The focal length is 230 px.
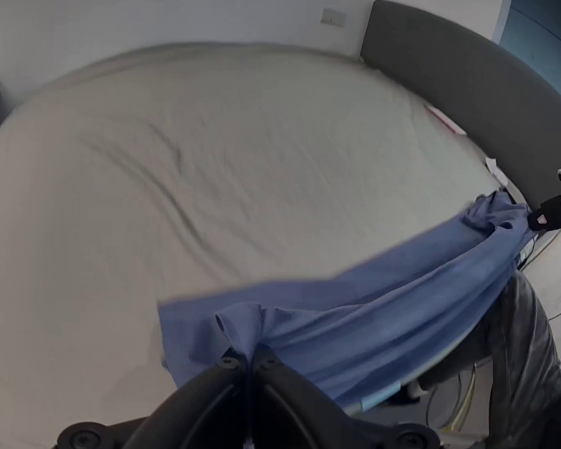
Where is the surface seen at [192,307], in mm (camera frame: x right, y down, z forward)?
(-84, 80, 201)

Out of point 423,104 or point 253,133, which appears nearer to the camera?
point 253,133

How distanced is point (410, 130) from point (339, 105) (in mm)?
231

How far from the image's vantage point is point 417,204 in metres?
0.381

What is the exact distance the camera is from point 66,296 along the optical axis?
174 millimetres

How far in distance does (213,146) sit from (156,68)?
0.604 m

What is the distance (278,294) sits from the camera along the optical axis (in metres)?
0.230

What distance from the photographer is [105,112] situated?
1.357 feet

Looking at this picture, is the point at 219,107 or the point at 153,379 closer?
the point at 153,379

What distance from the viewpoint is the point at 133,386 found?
14.5 cm

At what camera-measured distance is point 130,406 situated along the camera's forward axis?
0.133 meters

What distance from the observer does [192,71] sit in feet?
2.033

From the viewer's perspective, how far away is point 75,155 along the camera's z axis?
0.309 metres

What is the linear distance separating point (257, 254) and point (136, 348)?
16.3 cm

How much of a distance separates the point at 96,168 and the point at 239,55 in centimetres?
82.2

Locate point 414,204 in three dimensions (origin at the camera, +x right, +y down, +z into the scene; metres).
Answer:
(0.243, -0.041, 0.379)

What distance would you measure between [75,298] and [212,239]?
0.582 feet

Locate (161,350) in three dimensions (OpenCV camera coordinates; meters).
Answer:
(-0.108, 0.117, 0.174)

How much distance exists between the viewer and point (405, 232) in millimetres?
330

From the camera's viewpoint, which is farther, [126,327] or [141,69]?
[141,69]

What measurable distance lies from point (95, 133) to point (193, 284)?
411 millimetres

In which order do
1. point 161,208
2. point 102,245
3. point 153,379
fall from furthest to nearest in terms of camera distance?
point 161,208 → point 102,245 → point 153,379

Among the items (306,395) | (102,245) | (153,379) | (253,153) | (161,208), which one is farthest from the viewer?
(253,153)
